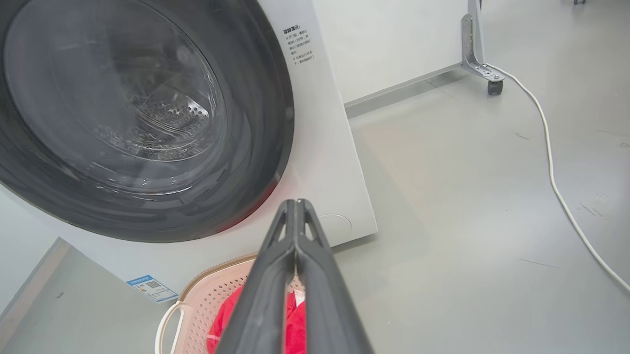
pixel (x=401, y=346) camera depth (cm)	43
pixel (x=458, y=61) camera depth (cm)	103
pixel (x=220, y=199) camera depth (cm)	45
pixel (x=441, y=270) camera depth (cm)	52
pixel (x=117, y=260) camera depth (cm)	53
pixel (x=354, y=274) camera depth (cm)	57
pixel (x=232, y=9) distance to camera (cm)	32
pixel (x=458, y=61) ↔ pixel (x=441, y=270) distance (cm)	85
